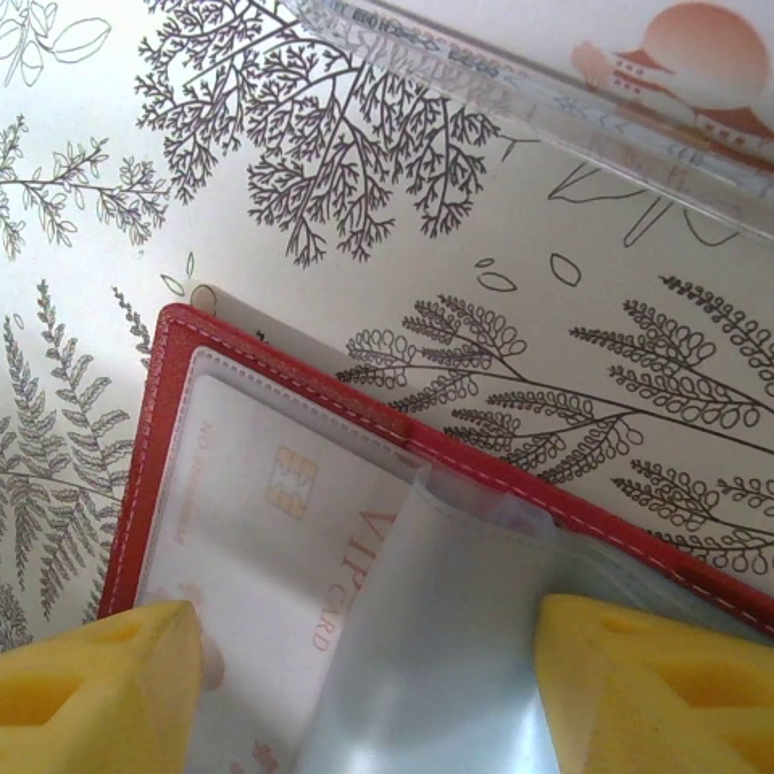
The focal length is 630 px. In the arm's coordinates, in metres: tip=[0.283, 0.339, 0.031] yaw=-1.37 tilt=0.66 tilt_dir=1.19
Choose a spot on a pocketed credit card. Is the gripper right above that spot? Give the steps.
Pocketed credit card: at (278, 532)
Where the gripper would land: (389, 612)
Offset right in the picture ≈ -0.027 m
Offset up in the picture ≈ 0.006 m
Picture right, in the arm's axes = (cos(yaw), sin(yaw)) = (cos(-1.37), sin(-1.37)) = (0.199, -0.980)
Picture up, in the arm's axes = (-sin(yaw), cos(yaw)) = (0.980, 0.199)
Move = offset right × picture right + offset up × picture up = -0.027 × (0.199, -0.980) + 0.006 × (0.980, 0.199) = (0.001, 0.028) m
Goal = tip + move = (0.283, 0.339) + (0.001, 0.028) = (0.284, 0.367) m
Distance to move = √(0.001² + 0.028²) = 0.028 m
Lined up (within 0.02 m)? 0.028 ≥ 0.02, so no
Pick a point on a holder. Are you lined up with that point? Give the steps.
Holder: at (163, 387)
Where the gripper would land: (389, 612)
Offset right in the picture ≈ -0.059 m
Offset up in the picture ≈ 0.032 m
Picture right, in the arm's axes = (cos(yaw), sin(yaw)) = (cos(-1.37), sin(-1.37)) = (0.199, -0.980)
Picture up, in the arm's axes = (-sin(yaw), cos(yaw)) = (0.980, 0.199)
Move = offset right × picture right + offset up × picture up = -0.059 × (0.199, -0.980) + 0.032 × (0.980, 0.199) = (0.020, 0.064) m
Goal = tip + move = (0.283, 0.339) + (0.020, 0.064) = (0.303, 0.403) m
Distance to move = √(0.020² + 0.064²) = 0.067 m
Lined up (within 0.02 m)? 0.067 ≥ 0.02, so no
